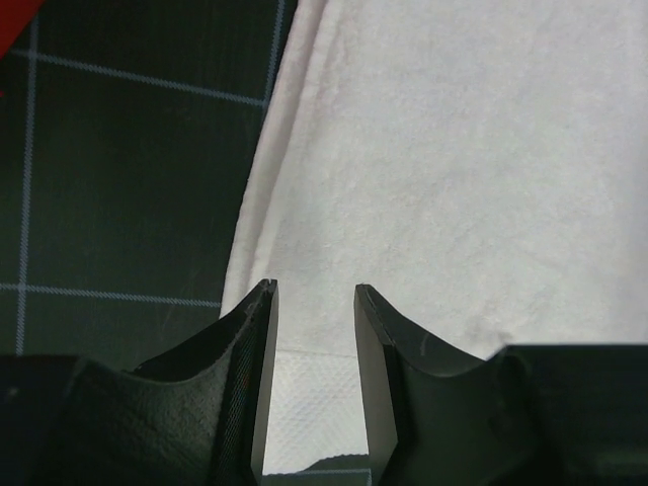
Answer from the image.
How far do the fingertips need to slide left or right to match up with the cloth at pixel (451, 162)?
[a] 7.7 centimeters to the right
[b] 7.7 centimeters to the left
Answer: a
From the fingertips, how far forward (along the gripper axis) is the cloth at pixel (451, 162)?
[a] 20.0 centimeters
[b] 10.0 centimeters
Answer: b
